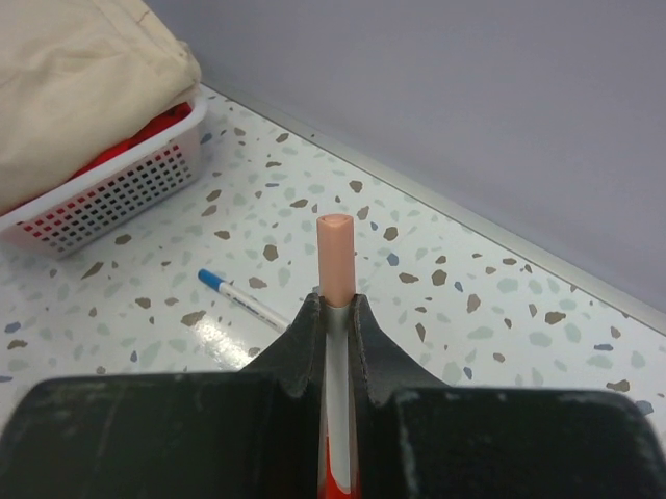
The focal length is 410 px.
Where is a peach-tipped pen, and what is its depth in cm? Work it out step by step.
Pixel: (336, 269)
Endpoints: (335, 214), (338, 307)
Apparent size = sqrt((338 - 335)**2 + (307 - 214)**2) = 93 px
Physical size ~ 3.2 cm
Depth = focal length * physical size / apparent size = 410 * 3.2 / 93 = 14.1 cm
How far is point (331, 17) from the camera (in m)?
0.403
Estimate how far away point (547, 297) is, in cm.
39.1
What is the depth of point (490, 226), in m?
0.457
